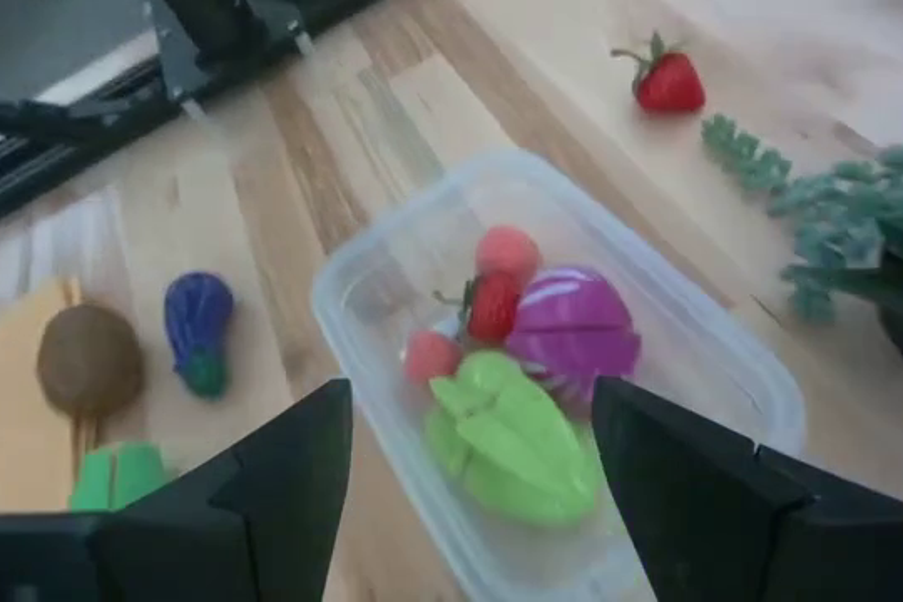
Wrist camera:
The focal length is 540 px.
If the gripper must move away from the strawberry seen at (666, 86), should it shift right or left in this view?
left

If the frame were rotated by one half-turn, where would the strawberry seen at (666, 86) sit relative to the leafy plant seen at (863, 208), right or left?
right

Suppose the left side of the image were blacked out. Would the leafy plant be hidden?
no

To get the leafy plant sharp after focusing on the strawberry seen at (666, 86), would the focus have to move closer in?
yes

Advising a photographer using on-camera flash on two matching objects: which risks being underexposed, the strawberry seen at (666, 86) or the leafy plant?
the strawberry

